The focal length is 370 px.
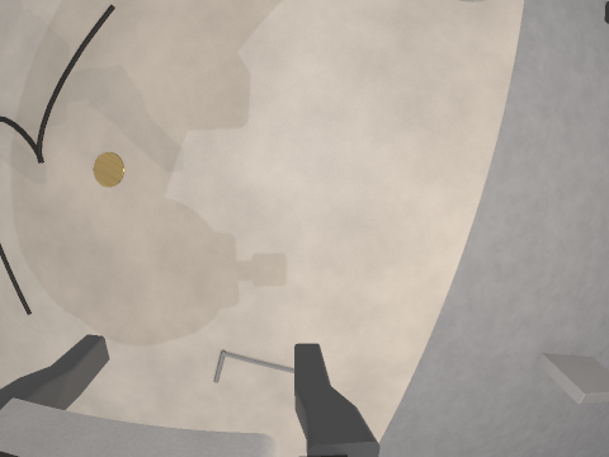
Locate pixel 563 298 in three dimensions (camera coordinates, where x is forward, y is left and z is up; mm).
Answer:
(1039, -899, -244)

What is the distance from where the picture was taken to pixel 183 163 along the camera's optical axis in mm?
219

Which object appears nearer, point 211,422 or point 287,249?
point 287,249

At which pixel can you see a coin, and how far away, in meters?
[108,169], 0.215 meters

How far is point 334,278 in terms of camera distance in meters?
0.244

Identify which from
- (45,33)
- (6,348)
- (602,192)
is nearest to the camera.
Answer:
(45,33)

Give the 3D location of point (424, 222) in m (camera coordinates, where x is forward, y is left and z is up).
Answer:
(0.238, -0.080, 0.004)

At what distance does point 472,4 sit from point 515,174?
2.850 feet

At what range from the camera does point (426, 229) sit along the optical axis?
0.784ft

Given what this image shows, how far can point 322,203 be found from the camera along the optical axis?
231 mm

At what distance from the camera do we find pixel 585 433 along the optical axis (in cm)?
126.8

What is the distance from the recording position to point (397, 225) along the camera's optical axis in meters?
0.237

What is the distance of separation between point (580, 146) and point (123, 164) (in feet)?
4.017

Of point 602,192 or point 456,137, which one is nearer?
point 456,137

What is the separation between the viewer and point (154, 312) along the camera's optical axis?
0.243 meters

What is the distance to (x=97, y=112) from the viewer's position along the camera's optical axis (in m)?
0.207

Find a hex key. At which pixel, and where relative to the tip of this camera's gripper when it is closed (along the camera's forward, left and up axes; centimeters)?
(246,359), offset (12.2, 0.0, -4.7)

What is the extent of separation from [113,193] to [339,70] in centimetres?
16.6

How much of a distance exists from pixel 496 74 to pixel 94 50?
0.894 ft
